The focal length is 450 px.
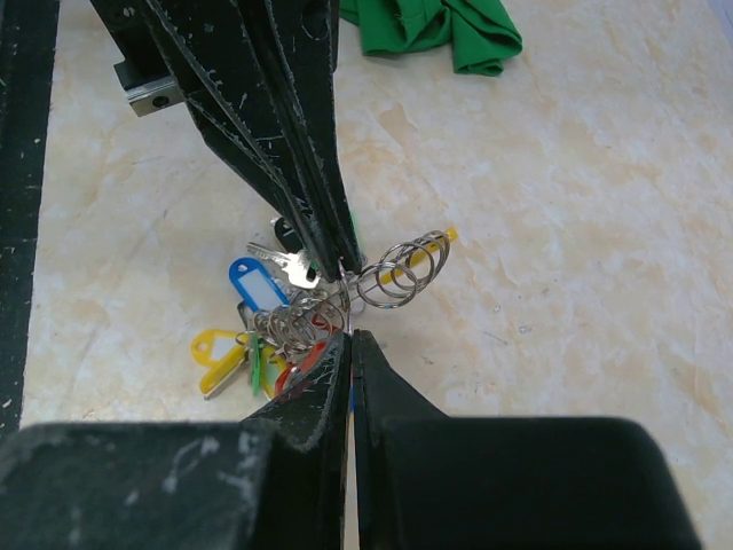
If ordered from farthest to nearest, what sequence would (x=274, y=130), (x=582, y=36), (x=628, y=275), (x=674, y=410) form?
(x=582, y=36) → (x=628, y=275) → (x=674, y=410) → (x=274, y=130)

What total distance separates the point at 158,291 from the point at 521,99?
0.349m

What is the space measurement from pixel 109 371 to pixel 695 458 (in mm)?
400

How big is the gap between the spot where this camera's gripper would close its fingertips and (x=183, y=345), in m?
0.154

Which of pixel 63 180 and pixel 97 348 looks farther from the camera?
pixel 63 180

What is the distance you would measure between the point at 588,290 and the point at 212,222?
28.6cm

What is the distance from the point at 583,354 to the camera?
332 millimetres

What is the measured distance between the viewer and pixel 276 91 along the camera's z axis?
12.3 cm

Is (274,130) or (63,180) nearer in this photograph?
(274,130)

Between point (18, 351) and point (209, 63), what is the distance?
219 millimetres

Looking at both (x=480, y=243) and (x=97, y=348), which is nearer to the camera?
(x=97, y=348)

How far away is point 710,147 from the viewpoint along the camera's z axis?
0.461 m

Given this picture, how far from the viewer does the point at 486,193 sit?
360 mm

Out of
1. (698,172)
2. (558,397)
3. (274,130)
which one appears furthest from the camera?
(698,172)

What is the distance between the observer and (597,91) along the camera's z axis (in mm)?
444

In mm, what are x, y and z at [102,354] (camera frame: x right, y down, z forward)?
(-148, 42, 249)

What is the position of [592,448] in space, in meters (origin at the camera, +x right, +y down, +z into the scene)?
(0.017, 0.013, 0.033)

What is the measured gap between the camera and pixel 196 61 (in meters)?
0.112

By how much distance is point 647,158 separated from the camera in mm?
428

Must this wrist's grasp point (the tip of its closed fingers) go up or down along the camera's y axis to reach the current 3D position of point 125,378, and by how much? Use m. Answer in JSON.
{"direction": "down", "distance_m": 0.035}

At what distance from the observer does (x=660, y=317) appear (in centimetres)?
36.3

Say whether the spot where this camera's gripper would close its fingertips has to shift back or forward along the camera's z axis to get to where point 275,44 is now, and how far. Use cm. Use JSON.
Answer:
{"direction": "back", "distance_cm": 3.2}

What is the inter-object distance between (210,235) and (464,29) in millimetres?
284

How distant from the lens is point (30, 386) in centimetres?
23.4

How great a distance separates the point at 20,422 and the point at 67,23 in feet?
0.893

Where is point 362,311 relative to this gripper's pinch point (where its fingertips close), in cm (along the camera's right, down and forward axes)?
(0.1, 0.1, 14.9)

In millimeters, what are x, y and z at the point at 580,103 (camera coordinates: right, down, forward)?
(206, -169, 430)
